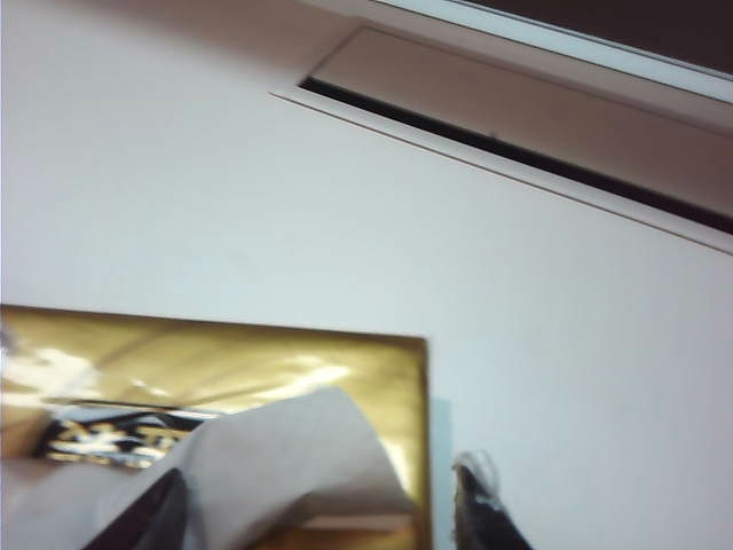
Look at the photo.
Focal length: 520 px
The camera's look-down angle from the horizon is 51°.
